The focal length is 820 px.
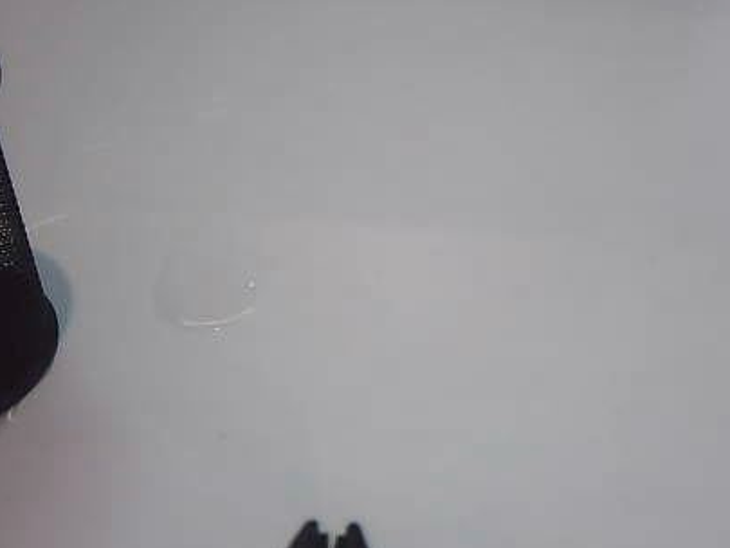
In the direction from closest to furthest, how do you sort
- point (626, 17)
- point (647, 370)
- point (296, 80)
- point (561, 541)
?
1. point (561, 541)
2. point (647, 370)
3. point (296, 80)
4. point (626, 17)

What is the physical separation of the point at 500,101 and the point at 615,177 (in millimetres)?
83

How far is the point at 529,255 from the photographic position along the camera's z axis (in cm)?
33.1

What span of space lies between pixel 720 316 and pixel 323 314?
0.493 feet

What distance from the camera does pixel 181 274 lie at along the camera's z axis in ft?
1.031

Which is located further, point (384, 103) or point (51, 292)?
point (384, 103)

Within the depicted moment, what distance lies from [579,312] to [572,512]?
88 mm

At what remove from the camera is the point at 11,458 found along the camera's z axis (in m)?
0.250

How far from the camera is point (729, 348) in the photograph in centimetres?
29.3

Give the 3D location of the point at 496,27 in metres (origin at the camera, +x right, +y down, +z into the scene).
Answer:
(0.083, -0.155, 0.506)

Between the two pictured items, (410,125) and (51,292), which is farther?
(410,125)

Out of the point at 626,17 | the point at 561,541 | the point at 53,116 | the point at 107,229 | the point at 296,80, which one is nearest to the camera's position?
the point at 561,541

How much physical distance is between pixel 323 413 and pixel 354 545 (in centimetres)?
5.5

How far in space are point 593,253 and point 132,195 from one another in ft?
0.640

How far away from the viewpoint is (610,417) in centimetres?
26.7

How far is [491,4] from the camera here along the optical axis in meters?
0.535

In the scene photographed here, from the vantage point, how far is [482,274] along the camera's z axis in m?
0.320

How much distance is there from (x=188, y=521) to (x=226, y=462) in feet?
0.070

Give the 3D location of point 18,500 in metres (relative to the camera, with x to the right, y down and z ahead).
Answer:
(-0.097, 0.063, 0.240)

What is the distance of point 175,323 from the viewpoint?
29.5 cm

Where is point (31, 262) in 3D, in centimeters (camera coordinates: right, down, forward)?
(-11.2, -0.4, 28.3)

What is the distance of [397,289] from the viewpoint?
312 millimetres

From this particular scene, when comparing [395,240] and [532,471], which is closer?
[532,471]
